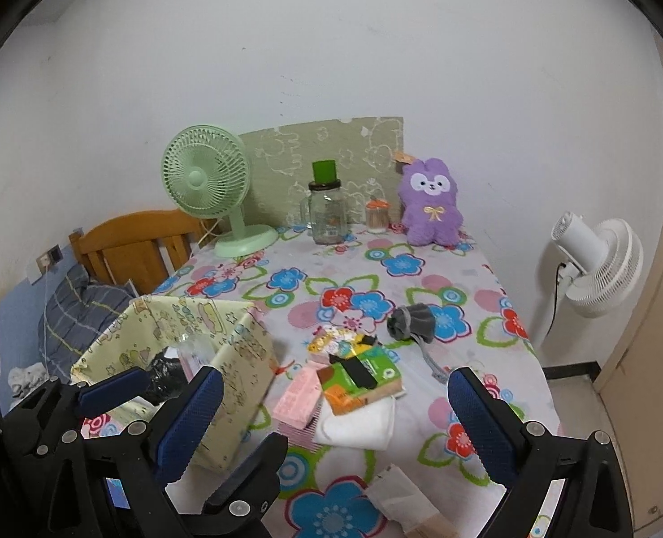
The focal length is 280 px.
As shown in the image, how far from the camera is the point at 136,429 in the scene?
5.9 centimetres

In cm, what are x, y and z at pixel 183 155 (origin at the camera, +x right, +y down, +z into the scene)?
(-30.6, -24.4, 48.3)

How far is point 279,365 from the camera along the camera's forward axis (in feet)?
1.060

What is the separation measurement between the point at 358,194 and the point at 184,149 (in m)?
0.443

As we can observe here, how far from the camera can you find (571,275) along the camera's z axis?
515mm

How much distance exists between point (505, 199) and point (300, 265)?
1.866 feet

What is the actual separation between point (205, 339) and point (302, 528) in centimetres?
23.5

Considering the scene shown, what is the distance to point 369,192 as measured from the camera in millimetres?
700

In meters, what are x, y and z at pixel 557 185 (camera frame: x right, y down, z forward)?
(0.635, -0.253, 0.563)

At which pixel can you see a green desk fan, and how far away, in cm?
(207,175), 50.2 cm

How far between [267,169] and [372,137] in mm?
292

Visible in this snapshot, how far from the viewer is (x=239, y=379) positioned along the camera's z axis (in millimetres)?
230

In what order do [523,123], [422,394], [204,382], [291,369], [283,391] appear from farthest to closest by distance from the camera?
[523,123], [291,369], [283,391], [422,394], [204,382]

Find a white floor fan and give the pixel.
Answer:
(604, 267)

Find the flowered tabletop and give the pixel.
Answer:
[449, 415]

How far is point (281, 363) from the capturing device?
1.071 feet

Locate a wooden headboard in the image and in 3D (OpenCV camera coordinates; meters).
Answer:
(136, 245), at (-0.752, -0.109, 0.872)

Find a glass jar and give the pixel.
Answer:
(327, 220)

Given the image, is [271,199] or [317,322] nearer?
[317,322]

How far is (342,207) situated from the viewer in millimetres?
605

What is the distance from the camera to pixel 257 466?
76mm

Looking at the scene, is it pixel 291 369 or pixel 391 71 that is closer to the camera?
pixel 291 369
